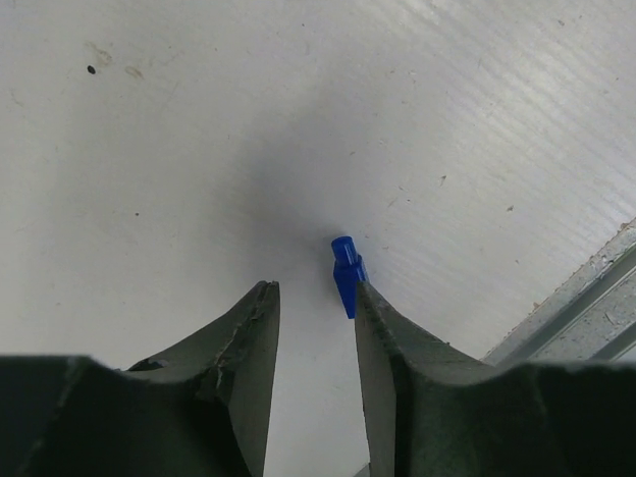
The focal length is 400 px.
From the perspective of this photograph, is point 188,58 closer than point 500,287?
Yes

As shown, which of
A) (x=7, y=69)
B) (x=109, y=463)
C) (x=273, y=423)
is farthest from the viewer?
(x=273, y=423)

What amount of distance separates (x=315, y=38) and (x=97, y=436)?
5.32 inches

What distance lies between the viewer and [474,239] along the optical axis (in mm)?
161

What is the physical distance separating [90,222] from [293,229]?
92mm

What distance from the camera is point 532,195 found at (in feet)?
0.496

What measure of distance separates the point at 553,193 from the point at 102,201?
184mm

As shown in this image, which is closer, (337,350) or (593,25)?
(593,25)

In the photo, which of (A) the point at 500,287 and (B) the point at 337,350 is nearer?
(A) the point at 500,287

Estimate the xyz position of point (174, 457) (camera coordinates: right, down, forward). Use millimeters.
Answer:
(-20, 30, 55)

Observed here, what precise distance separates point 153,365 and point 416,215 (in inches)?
4.56

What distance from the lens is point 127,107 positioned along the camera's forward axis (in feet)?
0.505

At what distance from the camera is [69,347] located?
208mm

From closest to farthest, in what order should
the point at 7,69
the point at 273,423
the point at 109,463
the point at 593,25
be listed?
the point at 109,463
the point at 593,25
the point at 7,69
the point at 273,423

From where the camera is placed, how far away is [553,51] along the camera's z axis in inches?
5.17

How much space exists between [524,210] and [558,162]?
0.021 meters

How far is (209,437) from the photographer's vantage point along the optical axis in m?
0.061

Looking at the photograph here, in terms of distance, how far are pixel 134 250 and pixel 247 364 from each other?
117 mm

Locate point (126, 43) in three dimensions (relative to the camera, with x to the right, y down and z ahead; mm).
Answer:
(-70, -71, 144)

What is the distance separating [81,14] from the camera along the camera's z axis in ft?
0.467

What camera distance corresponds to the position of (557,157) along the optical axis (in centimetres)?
14.5

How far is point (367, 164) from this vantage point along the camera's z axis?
0.153 meters

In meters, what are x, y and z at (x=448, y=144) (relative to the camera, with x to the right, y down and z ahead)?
(0.048, -0.035, 0.147)
